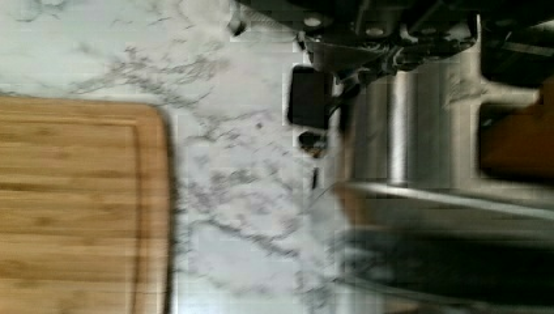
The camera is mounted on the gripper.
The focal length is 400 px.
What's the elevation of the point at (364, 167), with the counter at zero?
Around 17.0 cm

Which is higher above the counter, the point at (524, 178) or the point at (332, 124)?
The point at (524, 178)

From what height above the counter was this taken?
Around 37.1 cm

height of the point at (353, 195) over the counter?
Around 16.3 cm

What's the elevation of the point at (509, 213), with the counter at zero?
Around 18.4 cm

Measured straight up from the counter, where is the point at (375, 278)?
Around 0.0 cm

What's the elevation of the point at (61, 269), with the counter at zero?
Around 1.8 cm

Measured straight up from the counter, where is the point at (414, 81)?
Around 18.5 cm

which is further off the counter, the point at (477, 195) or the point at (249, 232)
The point at (477, 195)

